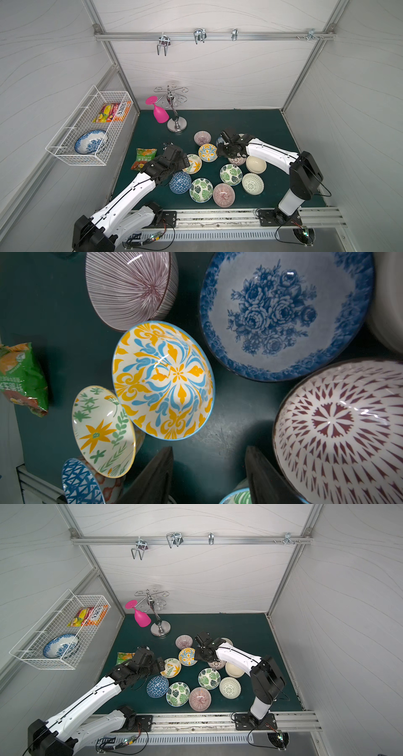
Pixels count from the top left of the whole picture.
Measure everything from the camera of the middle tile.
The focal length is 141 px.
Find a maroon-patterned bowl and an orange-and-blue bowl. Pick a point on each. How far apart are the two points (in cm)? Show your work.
Maroon-patterned bowl: pixel (340, 426), depth ~ 13.9 cm
Orange-and-blue bowl: pixel (163, 381), depth ~ 20.1 cm
Gap in the image plane ~ 19.6 cm
Depth gap = 20.1 - 13.9 = 6.2 cm
Straight-line distance = sqrt(gap in the image plane**2 + depth gap**2) = sqrt(19.6**2 + 6.2**2) = 20.6 cm
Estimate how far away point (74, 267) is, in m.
0.25
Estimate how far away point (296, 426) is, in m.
0.14
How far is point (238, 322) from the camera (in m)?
0.16
